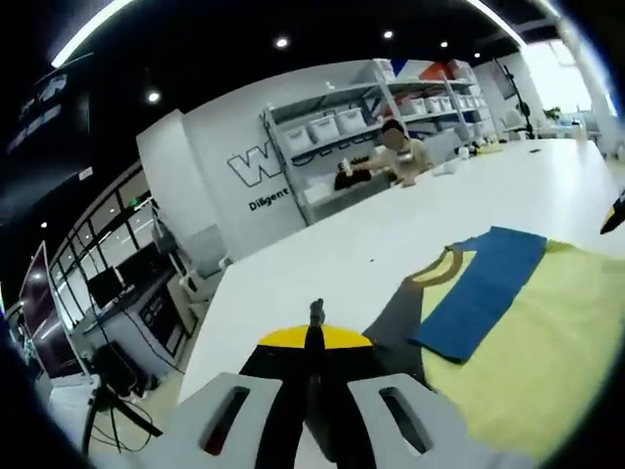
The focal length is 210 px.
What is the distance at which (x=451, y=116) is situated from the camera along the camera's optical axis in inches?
106.47

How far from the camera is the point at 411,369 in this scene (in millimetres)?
179

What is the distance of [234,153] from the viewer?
2336mm

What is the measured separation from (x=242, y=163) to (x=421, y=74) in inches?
151.90

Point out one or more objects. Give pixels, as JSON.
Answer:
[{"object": "person", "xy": [395, 157]}]

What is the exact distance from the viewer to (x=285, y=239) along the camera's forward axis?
0.986 metres

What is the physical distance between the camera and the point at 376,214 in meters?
0.773

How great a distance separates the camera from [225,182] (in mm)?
2352

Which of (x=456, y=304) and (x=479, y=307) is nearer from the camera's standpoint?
(x=479, y=307)

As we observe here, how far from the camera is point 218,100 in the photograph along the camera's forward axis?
84.01 inches

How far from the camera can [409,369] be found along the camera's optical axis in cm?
18.0

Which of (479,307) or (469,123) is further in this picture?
(469,123)

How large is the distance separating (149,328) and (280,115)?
2.589 meters

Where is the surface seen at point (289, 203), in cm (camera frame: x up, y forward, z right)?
(39.8, 261.0, -34.6)

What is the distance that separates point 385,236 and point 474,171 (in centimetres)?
68.4

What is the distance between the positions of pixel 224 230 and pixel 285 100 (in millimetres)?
1916

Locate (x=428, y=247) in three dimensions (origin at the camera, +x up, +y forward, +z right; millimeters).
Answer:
(-28, 406, 243)

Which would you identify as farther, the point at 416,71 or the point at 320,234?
the point at 416,71
